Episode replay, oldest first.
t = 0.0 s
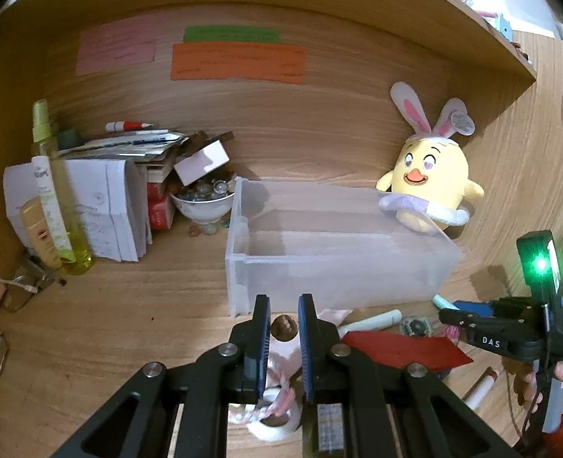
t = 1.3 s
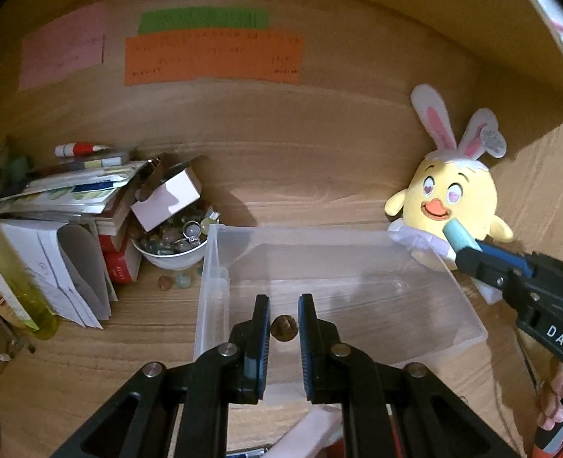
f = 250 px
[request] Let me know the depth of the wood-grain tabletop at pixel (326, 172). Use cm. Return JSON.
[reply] {"result_cm": 34.6}
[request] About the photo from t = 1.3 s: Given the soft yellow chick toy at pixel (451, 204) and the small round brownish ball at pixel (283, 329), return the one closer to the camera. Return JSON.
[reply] {"result": "small round brownish ball"}
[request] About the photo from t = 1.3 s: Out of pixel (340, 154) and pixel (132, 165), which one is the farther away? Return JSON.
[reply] {"result": "pixel (340, 154)"}
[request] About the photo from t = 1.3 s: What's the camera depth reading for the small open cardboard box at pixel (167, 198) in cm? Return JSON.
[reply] {"result_cm": 23.3}
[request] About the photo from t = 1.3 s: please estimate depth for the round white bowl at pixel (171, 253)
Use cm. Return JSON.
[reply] {"result_cm": 23.8}
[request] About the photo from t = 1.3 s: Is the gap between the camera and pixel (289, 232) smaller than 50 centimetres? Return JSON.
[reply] {"result": true}
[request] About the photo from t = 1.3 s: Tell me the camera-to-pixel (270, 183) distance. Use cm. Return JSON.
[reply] {"result_cm": 33.6}
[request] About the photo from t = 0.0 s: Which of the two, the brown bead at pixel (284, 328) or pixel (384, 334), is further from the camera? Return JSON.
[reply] {"result": "pixel (384, 334)"}
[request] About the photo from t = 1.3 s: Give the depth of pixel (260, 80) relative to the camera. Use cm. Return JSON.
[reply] {"result_cm": 24.9}
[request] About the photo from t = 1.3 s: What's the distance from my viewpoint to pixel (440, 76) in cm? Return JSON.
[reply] {"result_cm": 27.1}
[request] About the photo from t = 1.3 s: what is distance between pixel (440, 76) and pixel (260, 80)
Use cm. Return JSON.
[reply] {"result_cm": 27.9}
